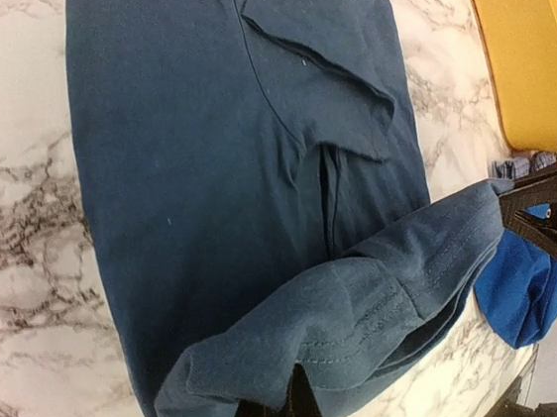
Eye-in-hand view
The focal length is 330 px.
Relative to the camera, pixel (154, 136) sits at a depth of 16 cm.
Of pixel (49, 294) and pixel (285, 204), nearest the camera position is pixel (49, 294).
As for pixel (37, 212) and pixel (238, 101), the farther away is pixel (238, 101).
The photo places pixel (5, 169) at a depth of 13 cm.
Pixel (411, 358) lies at a distance from pixel (37, 212) of about 20 cm.
